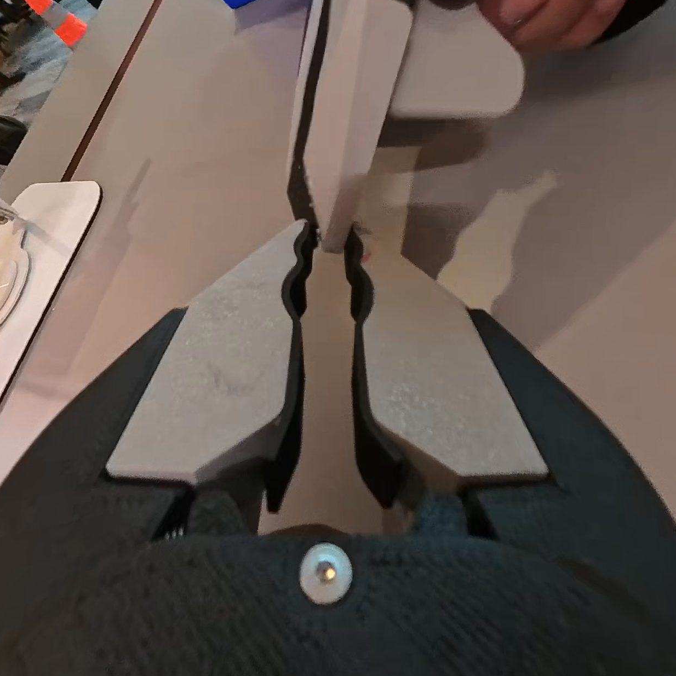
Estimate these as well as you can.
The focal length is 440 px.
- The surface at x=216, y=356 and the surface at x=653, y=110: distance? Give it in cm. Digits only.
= 18.4
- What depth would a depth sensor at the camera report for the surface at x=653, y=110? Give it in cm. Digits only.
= 15.7
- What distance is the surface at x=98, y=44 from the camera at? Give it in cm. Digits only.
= 47.9
